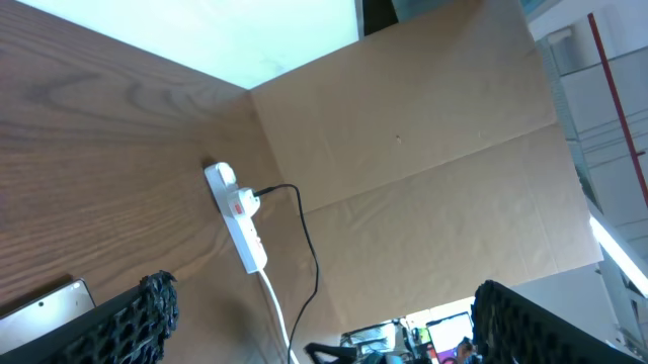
1. At what distance from the camera does the surface at (21, 233) appear, in inches?
10.4 inches
2. Estimate the camera's range to the surface at (319, 341). (in inches)
32.1 inches
3. Of the two, the surface at (451, 165) and the surface at (229, 206), which one is farther back?
the surface at (451, 165)
4. Not the pixel distance, the real one: how far is the surface at (593, 303) from the surface at (451, 165), in inches?
125.7 inches
